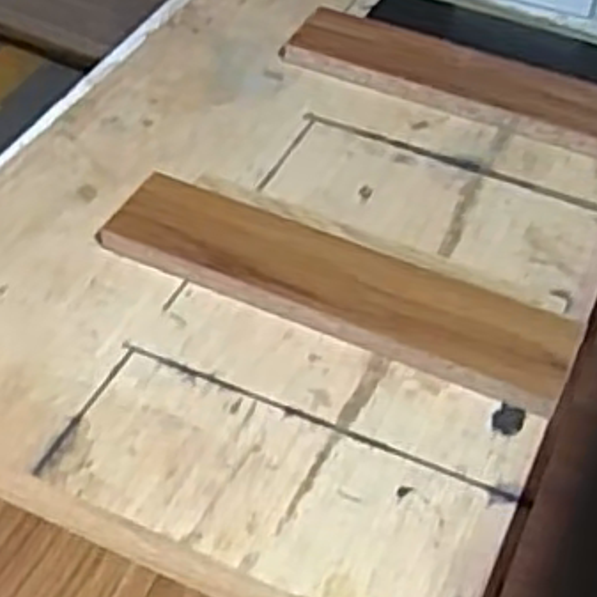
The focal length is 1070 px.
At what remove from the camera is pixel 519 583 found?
472 mm

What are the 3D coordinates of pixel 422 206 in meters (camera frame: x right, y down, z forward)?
(0.078, -0.058, 0.669)

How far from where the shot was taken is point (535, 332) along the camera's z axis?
1.898 ft

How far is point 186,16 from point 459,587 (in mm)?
506

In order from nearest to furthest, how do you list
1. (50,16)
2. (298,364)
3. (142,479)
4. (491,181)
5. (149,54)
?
1. (142,479)
2. (298,364)
3. (491,181)
4. (149,54)
5. (50,16)

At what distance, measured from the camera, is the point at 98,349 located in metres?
0.568

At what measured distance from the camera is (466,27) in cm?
79.8

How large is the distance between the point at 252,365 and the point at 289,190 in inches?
5.89

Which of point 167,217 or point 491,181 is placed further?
point 491,181

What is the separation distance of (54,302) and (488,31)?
403 millimetres

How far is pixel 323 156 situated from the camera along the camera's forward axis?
0.711 meters

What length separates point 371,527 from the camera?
0.500m

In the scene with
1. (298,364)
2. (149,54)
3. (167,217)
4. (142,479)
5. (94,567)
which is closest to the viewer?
(94,567)

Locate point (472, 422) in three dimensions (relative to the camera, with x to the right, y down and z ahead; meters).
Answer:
(0.090, 0.064, 0.552)

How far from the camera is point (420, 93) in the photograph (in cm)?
74.8

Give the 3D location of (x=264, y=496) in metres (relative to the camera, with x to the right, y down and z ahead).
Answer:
(-0.016, 0.094, 0.508)

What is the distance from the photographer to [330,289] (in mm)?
590

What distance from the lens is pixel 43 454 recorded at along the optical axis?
1.700ft

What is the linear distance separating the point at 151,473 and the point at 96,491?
0.028m

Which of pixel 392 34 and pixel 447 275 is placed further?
pixel 392 34

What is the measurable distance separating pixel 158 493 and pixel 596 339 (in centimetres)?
25.1

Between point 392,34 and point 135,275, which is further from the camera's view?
point 392,34

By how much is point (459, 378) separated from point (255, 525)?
140mm
